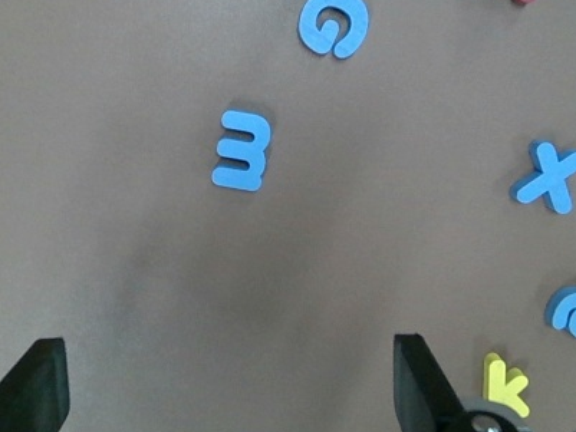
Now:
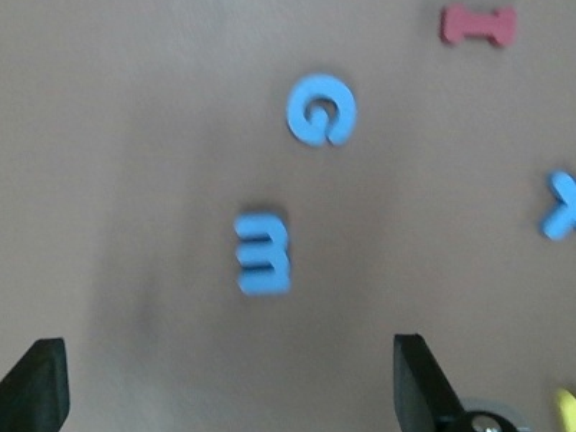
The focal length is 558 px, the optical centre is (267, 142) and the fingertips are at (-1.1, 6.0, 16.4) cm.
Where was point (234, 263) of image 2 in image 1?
[212, 152]
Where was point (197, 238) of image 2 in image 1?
[181, 120]
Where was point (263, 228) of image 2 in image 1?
[249, 125]
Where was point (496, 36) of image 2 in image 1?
out of view
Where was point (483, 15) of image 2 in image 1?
out of view
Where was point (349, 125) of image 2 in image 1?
[357, 43]
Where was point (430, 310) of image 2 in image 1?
[389, 249]
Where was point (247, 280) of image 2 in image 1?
[220, 171]
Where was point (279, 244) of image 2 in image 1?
[260, 144]
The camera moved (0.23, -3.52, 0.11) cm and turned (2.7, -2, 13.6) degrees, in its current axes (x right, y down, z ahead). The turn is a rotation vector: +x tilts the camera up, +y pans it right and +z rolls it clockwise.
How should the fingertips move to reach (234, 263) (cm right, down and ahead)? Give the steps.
Same point in image 1: (212, 152)
Lens distortion: small
With the camera's turn undone = (212, 152) rotated by (-2.7, 2, -13.6) degrees = (238, 188)
Parallax in y = 188 - 263 = -75 px
Pixels from centre = 188 - 142 = 46 px
Depth = (focal length * move down - pixels from centre * move ahead) / parallax = (558 * (-3.52) - 46 * 0.11) / (-75) = (-1964.16 - 5.06) / (-75) = -1969.22 / (-75) = 26.3 cm
Right of the camera = (x - centre x) * depth / focal length = (234 - 267) * 26.3 / 558 = -1.6 cm
Down from the camera = (y - centre y) * depth / focal length = (263 - 142) * 26.3 / 558 = 5.7 cm
From the fingertips = (right, down, depth) - fingertips = (-1.6, 5.7, 26.3) - (-1.1, 6.0, 16.4) = (-0.5, -0.3, 9.9) cm
Between the fingers? no
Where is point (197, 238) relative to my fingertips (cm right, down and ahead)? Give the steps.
Same point in image 1: (181, 120)
Lens distortion: small
With the camera's turn undone = (181, 120) rotated by (-2.7, 2, -13.6) degrees = (201, 165)
Parallax in y = 165 - 238 = -73 px
Pixels from centre = 165 - 142 = 23 px
Depth = (focal length * move down - pixels from centre * move ahead) / parallax = (558 * (-3.52) - 23 * 0.11) / (-73) = (-1964.16 - 2.53) / (-73) = -1966.69 / (-73) = 26.9 cm
Right of the camera = (x - centre x) * depth / focal length = (197 - 267) * 26.9 / 558 = -3.4 cm
Down from the camera = (y - centre y) * depth / focal length = (238 - 142) * 26.9 / 558 = 4.6 cm
From the fingertips = (right, down, depth) - fingertips = (-3.4, 4.6, 26.9) - (-1.1, 6.0, 16.4) = (-2.3, -1.4, 10.5) cm
Between the fingers? no
